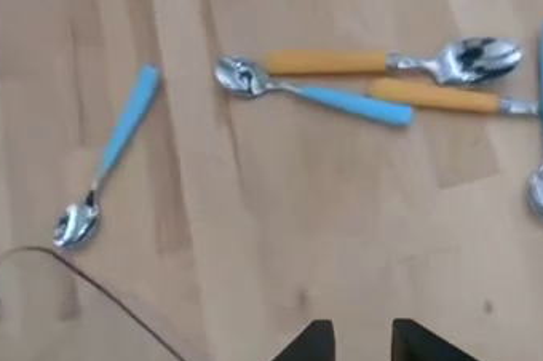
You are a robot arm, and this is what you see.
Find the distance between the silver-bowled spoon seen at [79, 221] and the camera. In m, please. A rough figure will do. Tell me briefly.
Estimated at 0.39 metres.
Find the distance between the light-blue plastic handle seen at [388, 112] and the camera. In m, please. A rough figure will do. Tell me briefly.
Estimated at 0.38 metres.
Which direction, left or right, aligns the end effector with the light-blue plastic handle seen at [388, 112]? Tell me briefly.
Right!
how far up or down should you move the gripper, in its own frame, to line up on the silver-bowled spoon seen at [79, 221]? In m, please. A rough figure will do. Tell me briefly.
It's 0.06 metres down in the gripper's frame.
